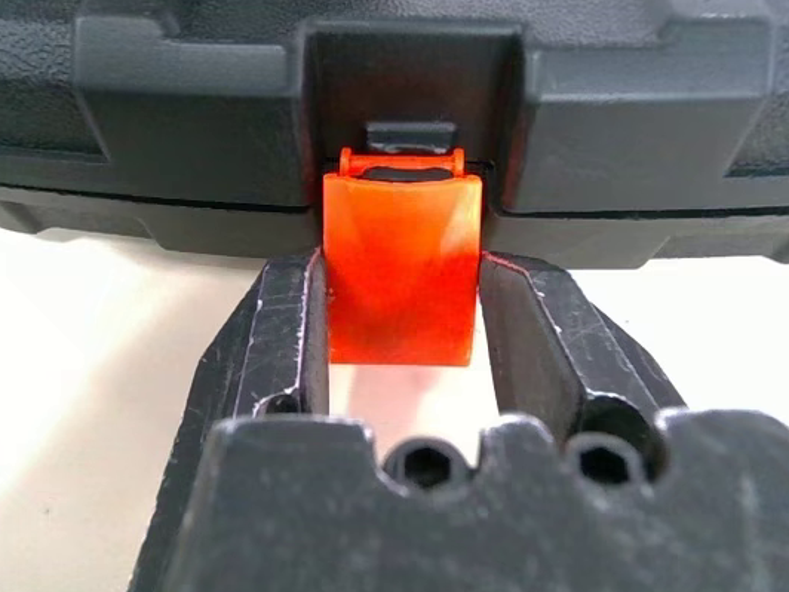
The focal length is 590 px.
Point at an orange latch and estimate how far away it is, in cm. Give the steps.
Position in the image: (401, 214)
Opposite edges: (400, 362), (403, 156)
Apparent span = √((403 − 400)² + (362 − 156)²) = 206 px
True span ≈ 3.9 cm
Distance = focal length × true span ÷ apparent span = 590 × 3.9 ÷ 206 = 11.2 cm
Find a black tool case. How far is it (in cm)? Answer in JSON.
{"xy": [129, 66], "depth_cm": 9.3}
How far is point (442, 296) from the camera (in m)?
0.107
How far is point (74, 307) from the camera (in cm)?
13.8
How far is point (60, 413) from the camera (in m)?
0.124
